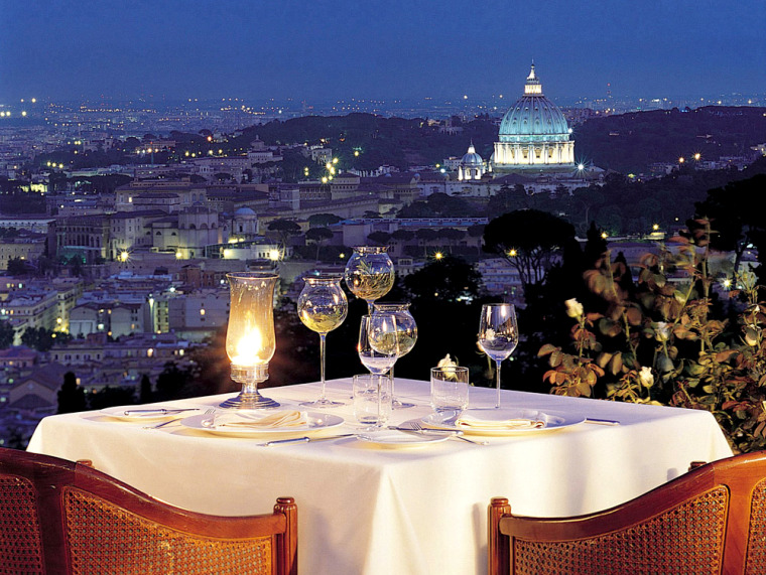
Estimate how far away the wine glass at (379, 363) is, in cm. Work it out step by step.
Edges: (376, 311), (376, 430)
Real span ~ 22.4 cm
Span in the image = 430 - 311 = 119 px
Focal length ~ 2070 px
Distance from the camera = focal length * real span / span in the image = 2070 * 22.4 / 119 = 389.6 cm
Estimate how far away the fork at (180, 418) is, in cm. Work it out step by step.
Edges: (144, 428), (211, 407)
Real span ~ 13.5 cm
Span in the image = sqrt((211 - 144)**2 + (428 - 407)**2) = 70 px
Distance from the camera = focal length * real span / span in the image = 2070 * 13.5 / 70 = 399.2 cm
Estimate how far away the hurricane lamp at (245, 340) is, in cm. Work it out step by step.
Edges: (250, 271), (249, 409)
Real span ~ 27.1 cm
Span in the image = sqrt((250 - 249)**2 + (409 - 271)**2) = 138 px
Distance from the camera = focal length * real span / span in the image = 2070 * 27.1 / 138 = 406.5 cm
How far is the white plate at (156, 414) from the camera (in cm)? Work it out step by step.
Edges: (102, 413), (197, 412)
Real span ~ 18.7 cm
Span in the image = sqrt((197 - 102)**2 + (413 - 412)**2) = 95 px
Distance from the camera = focal length * real span / span in the image = 2070 * 18.7 / 95 = 407.5 cm
